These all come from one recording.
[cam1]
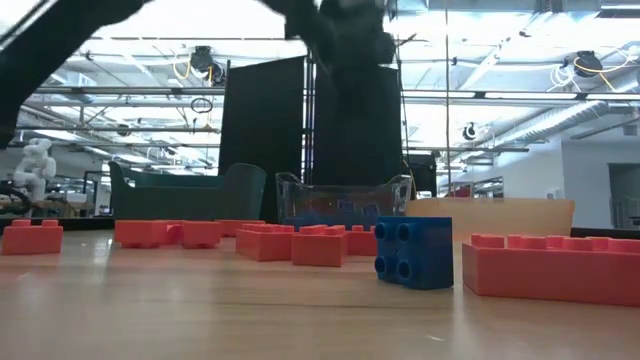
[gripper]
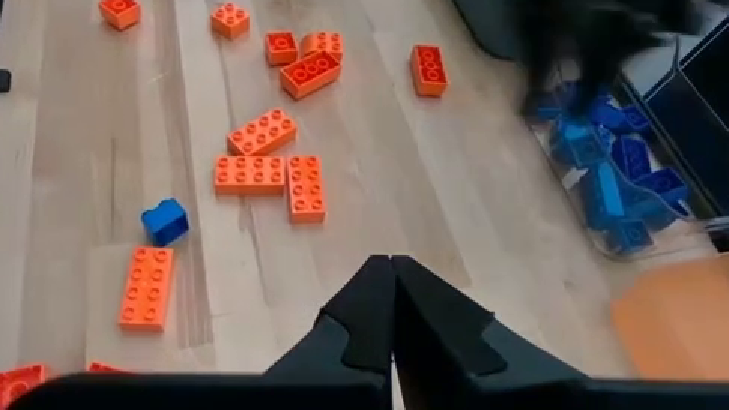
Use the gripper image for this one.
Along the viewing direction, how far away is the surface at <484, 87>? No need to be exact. 60 cm
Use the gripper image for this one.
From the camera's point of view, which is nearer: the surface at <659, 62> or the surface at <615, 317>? the surface at <615, 317>
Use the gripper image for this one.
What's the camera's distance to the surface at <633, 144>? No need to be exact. 56 cm
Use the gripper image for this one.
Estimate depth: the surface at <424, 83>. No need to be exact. 56 cm
